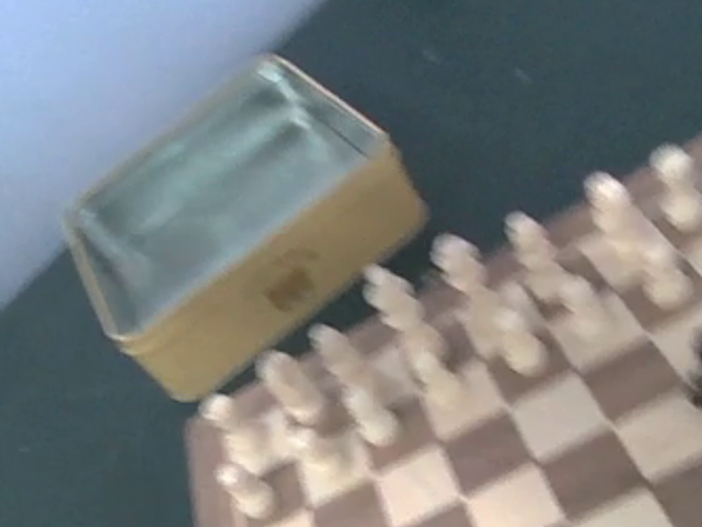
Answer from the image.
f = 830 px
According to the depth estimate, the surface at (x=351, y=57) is 64.7 centimeters from the camera.
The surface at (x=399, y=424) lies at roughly 34.5 centimeters from the camera.
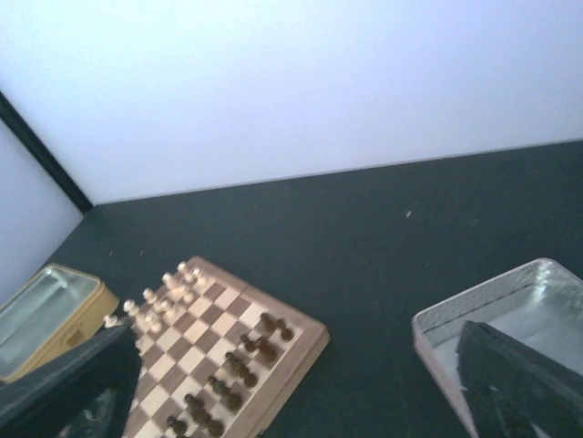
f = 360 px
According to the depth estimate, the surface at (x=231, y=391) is 41.3 centimeters from the camera.
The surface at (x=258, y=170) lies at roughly 81.3 centimeters from the camera.
